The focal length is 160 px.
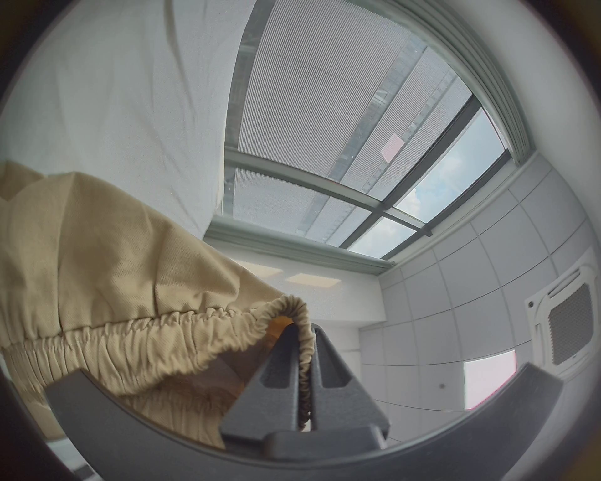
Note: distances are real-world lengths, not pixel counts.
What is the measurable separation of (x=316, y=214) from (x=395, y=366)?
250.4 cm

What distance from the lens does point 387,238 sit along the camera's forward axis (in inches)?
82.15

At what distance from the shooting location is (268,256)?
2142 mm

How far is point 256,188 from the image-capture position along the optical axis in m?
1.431

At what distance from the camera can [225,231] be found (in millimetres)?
1755

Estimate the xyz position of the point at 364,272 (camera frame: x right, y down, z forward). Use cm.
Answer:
(106.1, 52.7, 255.3)

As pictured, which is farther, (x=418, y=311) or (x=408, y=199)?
(x=418, y=311)

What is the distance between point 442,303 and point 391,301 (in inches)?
33.54

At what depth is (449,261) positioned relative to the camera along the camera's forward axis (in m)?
1.539

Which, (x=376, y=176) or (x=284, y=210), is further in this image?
(x=284, y=210)

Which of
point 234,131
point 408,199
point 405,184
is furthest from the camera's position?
point 408,199

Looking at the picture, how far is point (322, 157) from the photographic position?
50.67 inches

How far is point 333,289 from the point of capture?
7.334ft

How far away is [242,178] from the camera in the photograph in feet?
4.401

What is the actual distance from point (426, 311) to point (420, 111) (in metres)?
2.207

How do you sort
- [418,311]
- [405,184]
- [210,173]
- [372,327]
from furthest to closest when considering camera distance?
[372,327], [418,311], [405,184], [210,173]

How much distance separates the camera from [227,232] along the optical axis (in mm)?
1756

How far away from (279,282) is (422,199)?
199.2 centimetres

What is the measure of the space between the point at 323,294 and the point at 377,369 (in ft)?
5.635

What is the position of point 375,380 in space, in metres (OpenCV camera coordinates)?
(1.262, 2.353, 2.051)

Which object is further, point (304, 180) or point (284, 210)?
point (284, 210)

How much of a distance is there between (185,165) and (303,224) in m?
1.370

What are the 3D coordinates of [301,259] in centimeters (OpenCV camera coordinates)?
(2.1, 24.9, 219.2)
